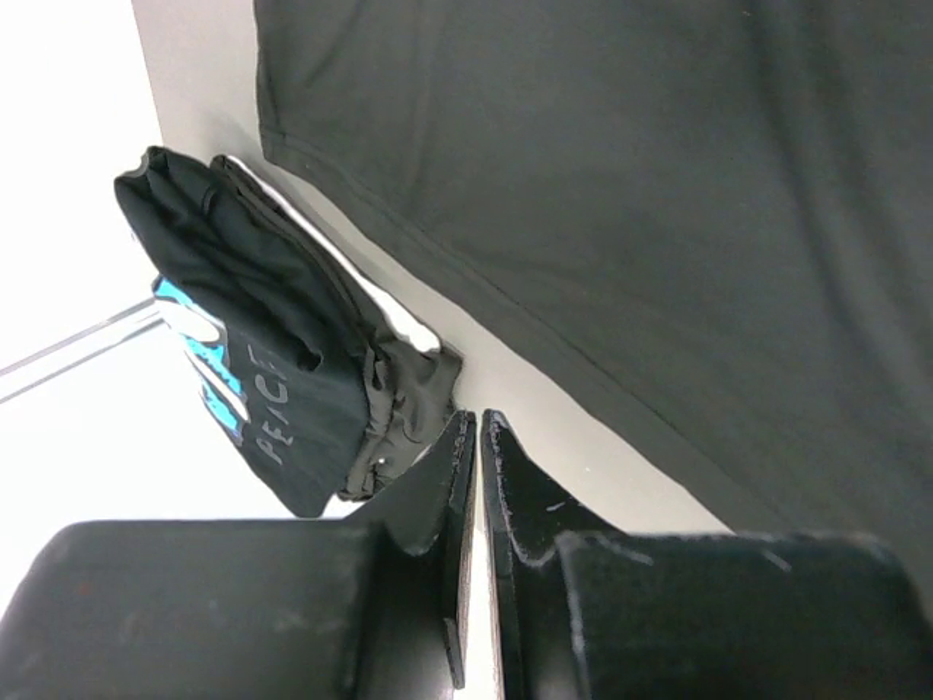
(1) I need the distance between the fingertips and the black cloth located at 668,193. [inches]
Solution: around 4.1 in
